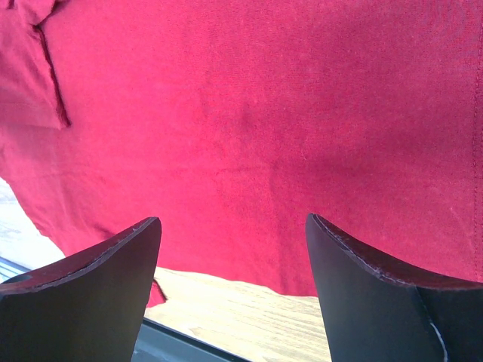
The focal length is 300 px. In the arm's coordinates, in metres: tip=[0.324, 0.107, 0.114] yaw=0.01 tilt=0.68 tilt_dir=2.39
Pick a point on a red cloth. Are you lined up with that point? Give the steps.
Red cloth: pixel (232, 118)
Going straight down, the gripper lands at: (295, 167)
Error right in the picture ≈ -0.052 m
Error up in the picture ≈ 0.031 m
Picture right, in the arm's axes = (cos(yaw), sin(yaw)) = (cos(0.01), sin(0.01)) = (1.000, 0.010)
Picture up, in the arm's axes = (-sin(yaw), cos(yaw)) = (-0.010, 1.000)
Move = error right · picture right + error up · picture up = -0.052 · (1.000, 0.010) + 0.031 · (-0.010, 1.000) = (-0.052, 0.030) m
Goal = tip + move = (0.324, 0.107) + (-0.052, 0.030) = (0.272, 0.137) m
Length of the move = √((-0.052)² + 0.030²) = 0.060 m
Lined up (within 0.02 m)? 0.060 ≥ 0.02, so no
